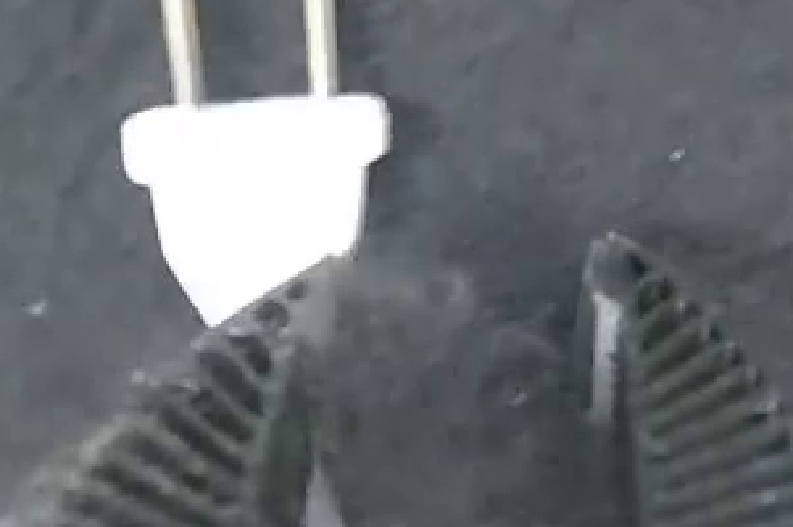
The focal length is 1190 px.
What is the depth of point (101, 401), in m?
0.129
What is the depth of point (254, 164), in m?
0.119
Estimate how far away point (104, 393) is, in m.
0.129
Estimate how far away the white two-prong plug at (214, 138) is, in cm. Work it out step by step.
Real size ≈ 2.3 cm
Edge pixels: (127, 173), (338, 90)
Size in pixels = √((338 - 127)² + (173 - 90)²) = 227 px
Depth = focal length · real size / size in pixels = 1190 · 2.3 / 227 = 12.1 cm
